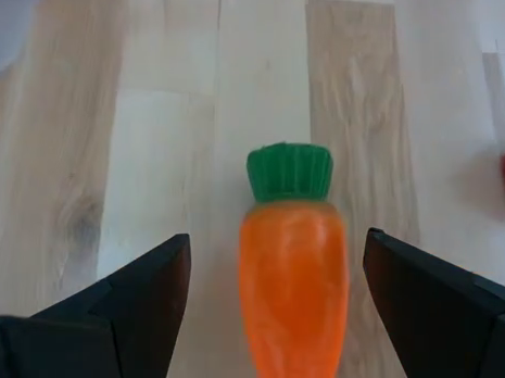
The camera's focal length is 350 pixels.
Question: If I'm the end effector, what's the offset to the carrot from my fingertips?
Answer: right by 0.2 inches / down by 0.1 inches / back by 0.0 inches

